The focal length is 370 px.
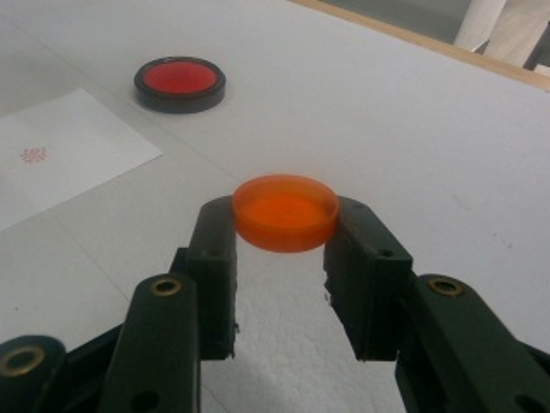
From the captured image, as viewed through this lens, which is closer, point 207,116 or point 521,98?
point 207,116

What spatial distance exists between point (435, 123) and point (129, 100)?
0.231m

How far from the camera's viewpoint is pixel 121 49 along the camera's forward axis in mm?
331

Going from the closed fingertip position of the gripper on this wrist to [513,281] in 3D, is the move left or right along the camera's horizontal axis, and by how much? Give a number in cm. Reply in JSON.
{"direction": "right", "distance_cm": 11.6}

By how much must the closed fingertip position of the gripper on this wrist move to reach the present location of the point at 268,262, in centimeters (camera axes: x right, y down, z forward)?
(-0.4, 2.1, 6.8)

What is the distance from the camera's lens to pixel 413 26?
59.44 inches

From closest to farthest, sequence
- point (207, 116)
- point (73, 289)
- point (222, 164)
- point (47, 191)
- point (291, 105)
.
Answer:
point (73, 289)
point (47, 191)
point (222, 164)
point (207, 116)
point (291, 105)

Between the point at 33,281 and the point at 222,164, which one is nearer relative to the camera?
the point at 33,281

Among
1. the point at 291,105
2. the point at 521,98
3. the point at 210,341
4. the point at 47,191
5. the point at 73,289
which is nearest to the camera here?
the point at 210,341

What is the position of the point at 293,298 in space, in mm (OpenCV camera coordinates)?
(8, 41, 169)

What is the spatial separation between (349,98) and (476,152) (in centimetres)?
10.1

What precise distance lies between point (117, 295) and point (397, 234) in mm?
143

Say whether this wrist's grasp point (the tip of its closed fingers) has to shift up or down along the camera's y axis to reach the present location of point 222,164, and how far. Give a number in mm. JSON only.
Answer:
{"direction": "up", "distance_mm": 32}

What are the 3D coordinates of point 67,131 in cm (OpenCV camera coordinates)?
(-13.7, -4.9, 23.6)

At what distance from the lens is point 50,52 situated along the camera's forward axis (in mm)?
313

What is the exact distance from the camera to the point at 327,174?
0.767 feet

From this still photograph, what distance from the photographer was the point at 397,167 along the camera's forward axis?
248 millimetres

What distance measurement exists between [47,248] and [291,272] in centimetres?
11.8

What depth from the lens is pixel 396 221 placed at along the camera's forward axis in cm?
21.2

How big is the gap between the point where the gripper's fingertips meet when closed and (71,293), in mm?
105

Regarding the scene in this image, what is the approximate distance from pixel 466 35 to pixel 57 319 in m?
1.751

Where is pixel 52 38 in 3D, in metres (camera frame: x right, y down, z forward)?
(-0.207, -0.156, 0.331)

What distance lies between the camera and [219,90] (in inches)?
10.74

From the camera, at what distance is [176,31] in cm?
37.0

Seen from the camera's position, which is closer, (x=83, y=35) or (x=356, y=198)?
(x=356, y=198)

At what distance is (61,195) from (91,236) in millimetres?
38

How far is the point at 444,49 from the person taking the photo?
0.464 metres
